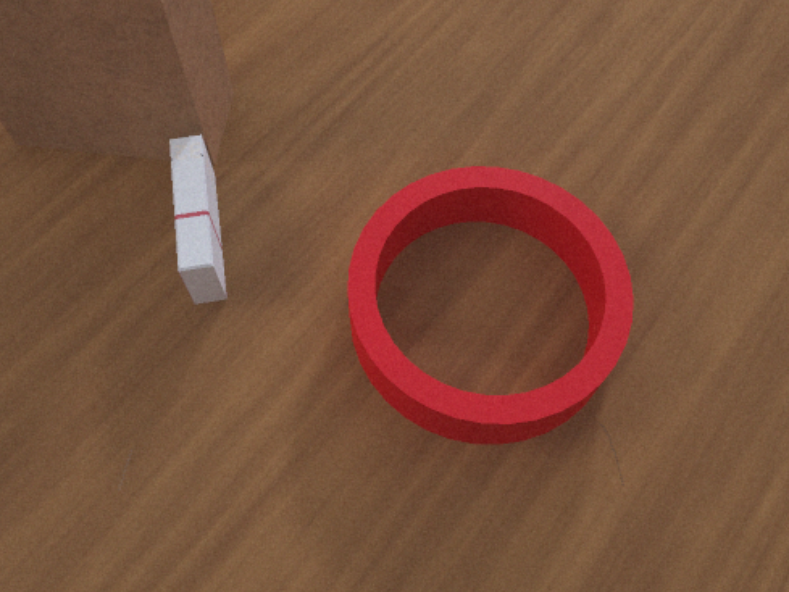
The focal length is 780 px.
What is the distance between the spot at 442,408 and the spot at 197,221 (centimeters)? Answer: 10 cm
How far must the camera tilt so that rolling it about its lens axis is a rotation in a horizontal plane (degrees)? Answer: 25°
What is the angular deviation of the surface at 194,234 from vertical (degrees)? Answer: 90°
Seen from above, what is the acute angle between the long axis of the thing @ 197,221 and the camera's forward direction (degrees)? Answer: 13°
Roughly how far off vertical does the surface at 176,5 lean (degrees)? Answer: 0°
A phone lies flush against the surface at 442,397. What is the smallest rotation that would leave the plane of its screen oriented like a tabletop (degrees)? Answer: 0°
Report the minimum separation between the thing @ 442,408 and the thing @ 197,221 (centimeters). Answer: 4 cm
